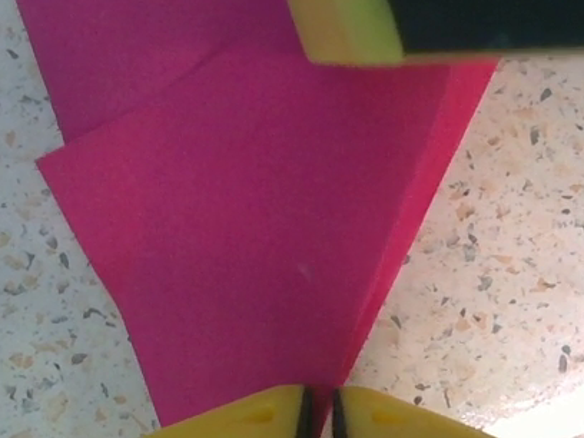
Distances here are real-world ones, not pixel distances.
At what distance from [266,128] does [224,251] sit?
24 mm

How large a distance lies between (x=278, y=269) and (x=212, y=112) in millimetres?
32

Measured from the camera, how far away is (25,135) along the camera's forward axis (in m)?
0.108

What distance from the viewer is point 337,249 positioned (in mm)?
104

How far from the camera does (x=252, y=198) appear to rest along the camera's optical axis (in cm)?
10.4

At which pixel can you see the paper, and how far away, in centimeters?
(244, 252), 10.4 centimeters

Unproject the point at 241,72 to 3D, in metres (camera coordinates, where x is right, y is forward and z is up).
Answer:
(-0.009, 0.103, 0.027)

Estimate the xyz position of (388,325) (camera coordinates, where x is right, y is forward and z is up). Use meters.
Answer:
(0.018, 0.104, -0.020)

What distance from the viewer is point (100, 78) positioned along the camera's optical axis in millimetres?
105

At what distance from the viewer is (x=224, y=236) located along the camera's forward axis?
104 mm

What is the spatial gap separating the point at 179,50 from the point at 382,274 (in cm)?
5.6

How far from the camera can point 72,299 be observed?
0.107 metres

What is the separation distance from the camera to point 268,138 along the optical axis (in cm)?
10.3

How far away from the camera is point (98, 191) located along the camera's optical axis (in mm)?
106
